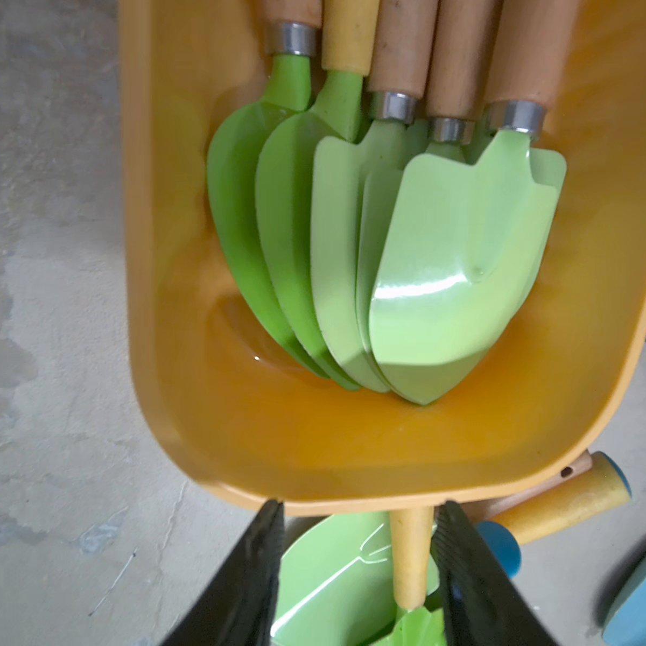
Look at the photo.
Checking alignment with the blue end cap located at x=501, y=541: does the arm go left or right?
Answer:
Right
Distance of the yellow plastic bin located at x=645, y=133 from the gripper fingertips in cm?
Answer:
Approx. 14.5 centimetres
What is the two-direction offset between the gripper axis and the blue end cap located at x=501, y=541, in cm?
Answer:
6.2 centimetres right; 8.0 centimetres down
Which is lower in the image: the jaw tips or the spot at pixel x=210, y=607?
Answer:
The spot at pixel x=210, y=607
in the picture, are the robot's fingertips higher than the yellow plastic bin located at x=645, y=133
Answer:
No
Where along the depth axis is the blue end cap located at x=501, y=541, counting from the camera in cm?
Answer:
Approx. 17.3 centimetres
